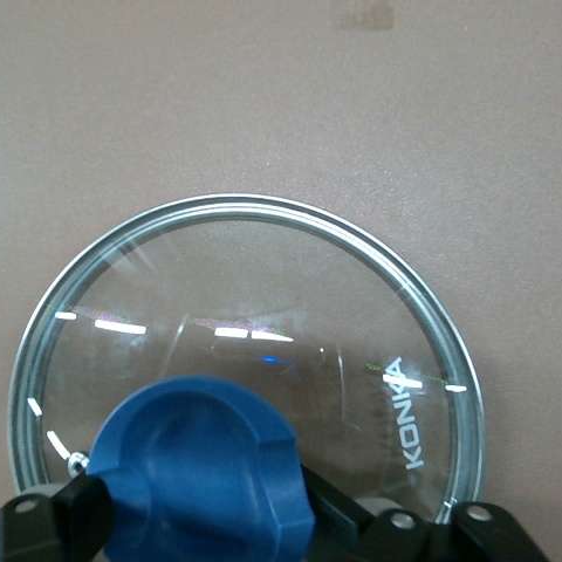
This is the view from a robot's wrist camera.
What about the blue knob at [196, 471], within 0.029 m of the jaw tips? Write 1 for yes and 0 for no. 0
